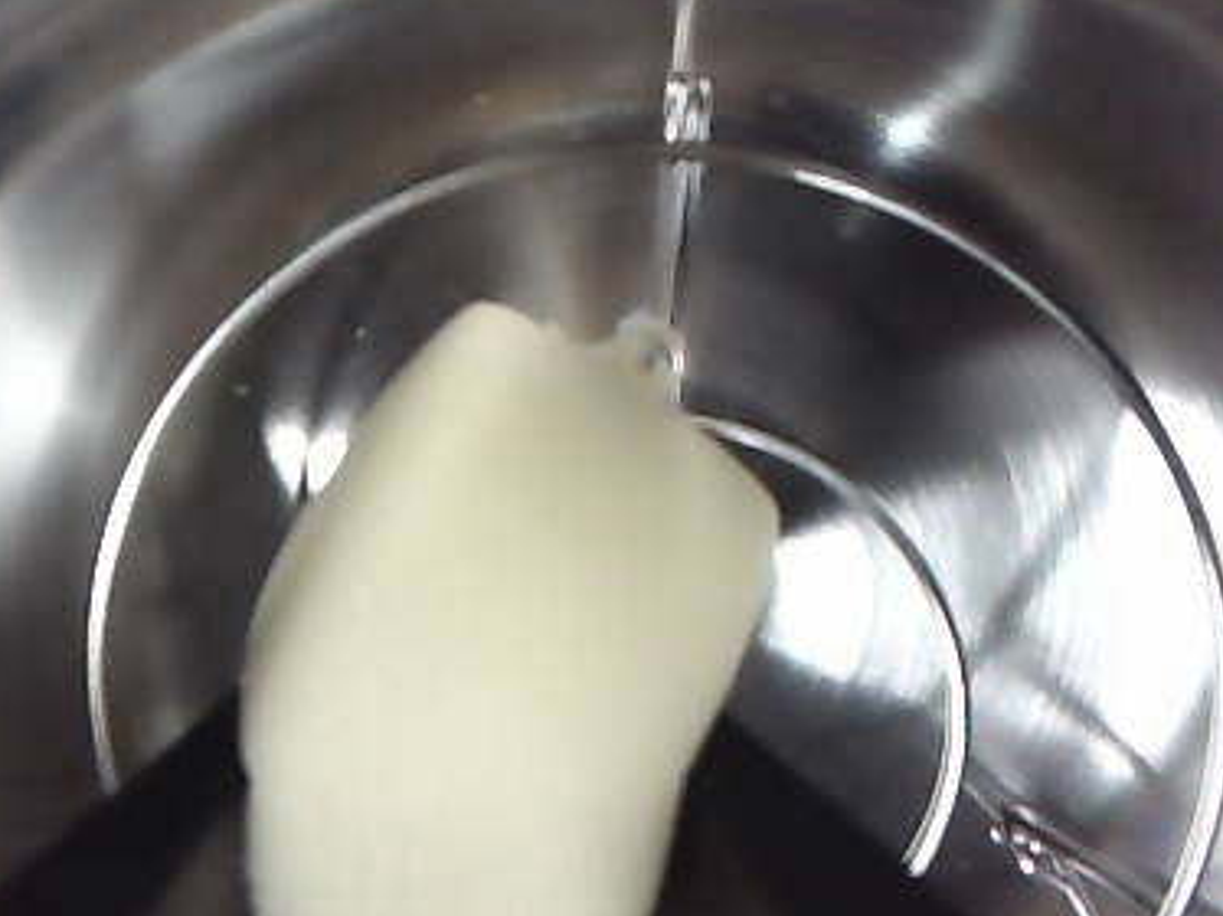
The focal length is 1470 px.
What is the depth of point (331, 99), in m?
0.123
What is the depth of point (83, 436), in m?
0.134
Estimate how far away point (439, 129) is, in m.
0.132
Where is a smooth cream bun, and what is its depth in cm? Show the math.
Position in the image: (495, 737)
Edge pixels: (249, 627), (684, 788)
Size in pixels = sqrt((684 - 249)**2 + (788 - 627)**2) = 464 px
Actual size ~ 3.1 cm
Distance = focal length * actual size / size in pixels = 1470 * 3.1 / 464 = 9.8 cm
